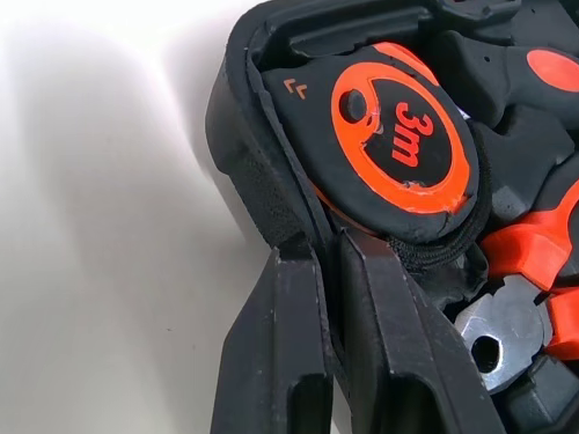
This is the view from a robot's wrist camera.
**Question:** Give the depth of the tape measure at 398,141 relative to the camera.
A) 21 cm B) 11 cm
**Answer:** B

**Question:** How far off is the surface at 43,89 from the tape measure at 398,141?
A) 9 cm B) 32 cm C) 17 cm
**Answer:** A

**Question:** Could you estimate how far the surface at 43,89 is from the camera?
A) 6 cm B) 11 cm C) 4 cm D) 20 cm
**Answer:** B

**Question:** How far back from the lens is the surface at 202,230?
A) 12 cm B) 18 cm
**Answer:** A

